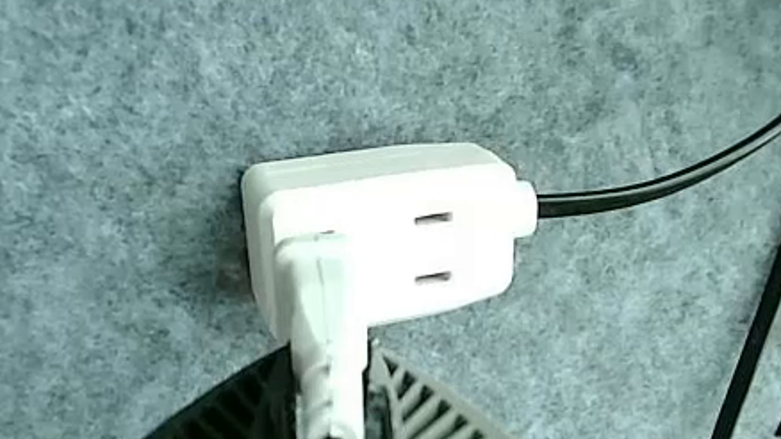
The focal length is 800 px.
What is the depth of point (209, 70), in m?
0.14
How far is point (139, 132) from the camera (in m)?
0.14
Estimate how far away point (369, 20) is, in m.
0.15
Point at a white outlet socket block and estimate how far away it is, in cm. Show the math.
Pixel: (432, 216)
Endpoints: (381, 148), (404, 318)
Size in the image = sqrt((404 - 381)^2 + (318 - 148)^2) = 172 px
Actual size: about 3.3 cm
Distance = focal length * actual size / size in the image = 800 * 3.3 / 172 = 15.3 cm
